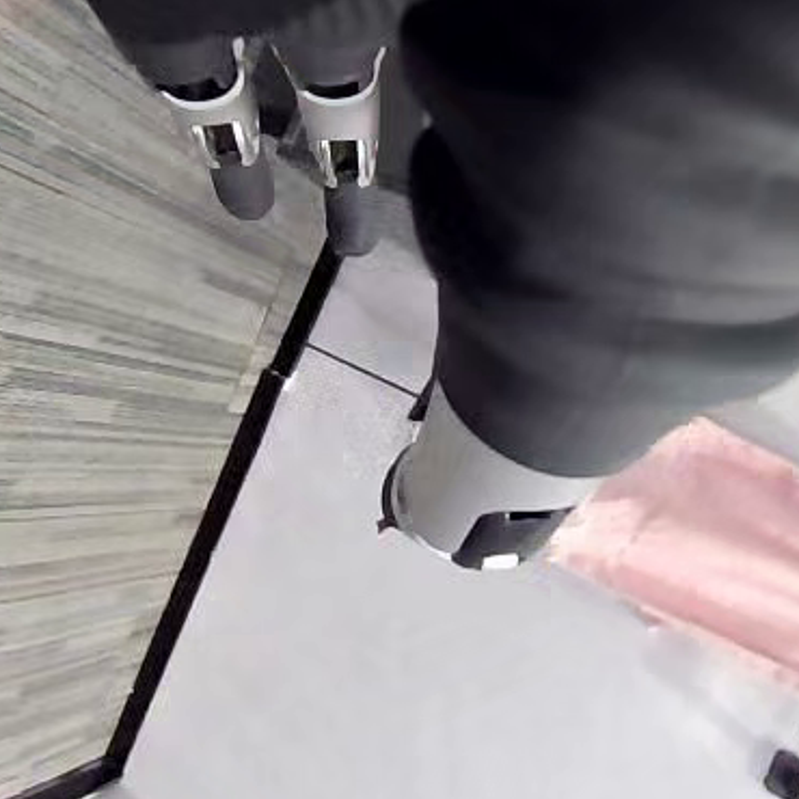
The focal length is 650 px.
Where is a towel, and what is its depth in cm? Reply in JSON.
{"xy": [722, 538], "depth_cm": 82.8}
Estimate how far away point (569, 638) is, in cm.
94.2
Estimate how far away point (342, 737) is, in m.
1.038
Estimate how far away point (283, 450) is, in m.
1.169
